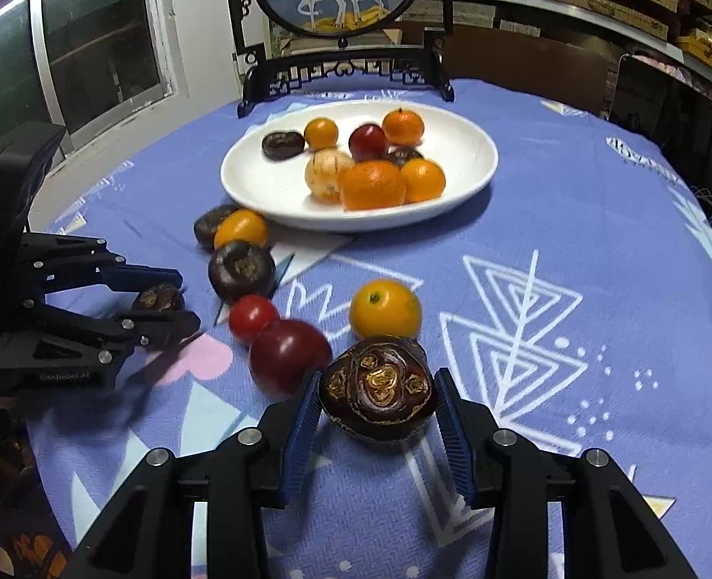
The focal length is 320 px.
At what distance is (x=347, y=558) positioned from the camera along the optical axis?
0.095 metres

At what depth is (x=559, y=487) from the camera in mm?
56

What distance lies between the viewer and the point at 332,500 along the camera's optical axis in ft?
0.376

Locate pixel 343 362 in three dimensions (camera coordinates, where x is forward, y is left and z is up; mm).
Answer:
(112, 5, -26)

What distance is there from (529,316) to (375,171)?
0.435 feet

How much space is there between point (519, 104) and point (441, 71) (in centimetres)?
15.5

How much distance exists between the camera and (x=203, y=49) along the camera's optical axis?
3.349 feet

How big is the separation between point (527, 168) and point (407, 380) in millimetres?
290

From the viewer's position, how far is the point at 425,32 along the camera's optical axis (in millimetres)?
432

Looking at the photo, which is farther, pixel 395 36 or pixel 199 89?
pixel 199 89

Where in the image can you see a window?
(100, 39)

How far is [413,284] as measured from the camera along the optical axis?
0.640 feet

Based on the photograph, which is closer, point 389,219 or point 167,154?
point 389,219

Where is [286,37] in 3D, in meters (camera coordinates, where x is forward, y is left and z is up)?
(1.227, 0.375, 1.266)

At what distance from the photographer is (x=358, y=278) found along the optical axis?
7.96 inches

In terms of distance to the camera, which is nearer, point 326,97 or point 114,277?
point 114,277

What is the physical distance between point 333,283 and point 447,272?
0.237ft

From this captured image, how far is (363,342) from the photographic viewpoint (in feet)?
0.385

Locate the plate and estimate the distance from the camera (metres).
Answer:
(465, 156), 0.278 metres
